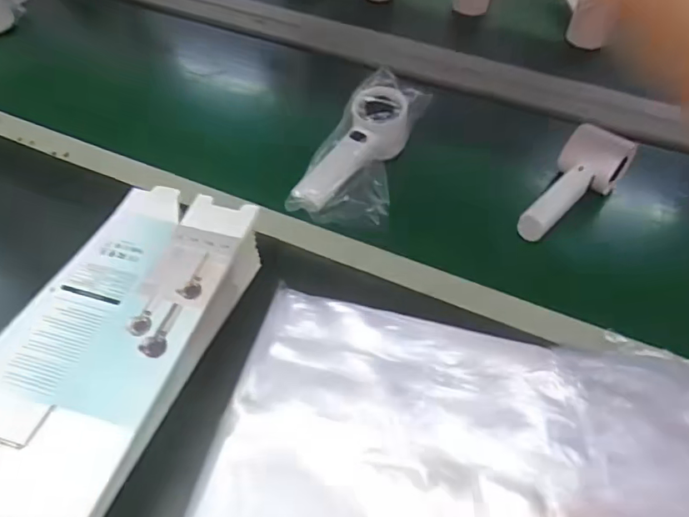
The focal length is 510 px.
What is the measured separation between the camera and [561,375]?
0.365m

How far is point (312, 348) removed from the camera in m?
0.383

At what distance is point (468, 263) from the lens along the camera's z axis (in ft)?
1.732

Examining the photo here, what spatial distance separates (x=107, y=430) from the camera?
0.310 meters

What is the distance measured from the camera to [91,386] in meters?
0.329

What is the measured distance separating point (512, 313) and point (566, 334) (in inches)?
1.73

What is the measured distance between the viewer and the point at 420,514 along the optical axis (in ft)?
0.988

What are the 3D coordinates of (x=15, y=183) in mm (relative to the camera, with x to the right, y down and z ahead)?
(-457, -105, 711)

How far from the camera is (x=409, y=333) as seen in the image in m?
0.399

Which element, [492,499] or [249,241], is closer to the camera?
[492,499]

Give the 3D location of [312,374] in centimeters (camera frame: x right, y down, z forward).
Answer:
(-2.3, 8.2, 36.3)

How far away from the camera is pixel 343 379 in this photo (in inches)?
14.19

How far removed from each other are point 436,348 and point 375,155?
0.209m

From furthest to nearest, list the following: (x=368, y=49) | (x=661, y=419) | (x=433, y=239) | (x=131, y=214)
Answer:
(x=368, y=49), (x=433, y=239), (x=131, y=214), (x=661, y=419)

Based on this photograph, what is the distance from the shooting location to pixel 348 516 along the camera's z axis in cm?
30.0

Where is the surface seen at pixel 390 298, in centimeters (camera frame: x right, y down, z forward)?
(3.9, 3.4, 44.1)

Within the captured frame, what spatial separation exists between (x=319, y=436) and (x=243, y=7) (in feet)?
2.225

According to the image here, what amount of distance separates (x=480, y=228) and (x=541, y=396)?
209mm

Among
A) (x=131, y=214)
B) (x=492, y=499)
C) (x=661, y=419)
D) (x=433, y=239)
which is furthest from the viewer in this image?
(x=433, y=239)

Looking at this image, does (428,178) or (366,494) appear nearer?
(366,494)

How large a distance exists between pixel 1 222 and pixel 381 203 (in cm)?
55.3

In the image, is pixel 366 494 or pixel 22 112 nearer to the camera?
pixel 366 494

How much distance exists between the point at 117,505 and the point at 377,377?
188 mm
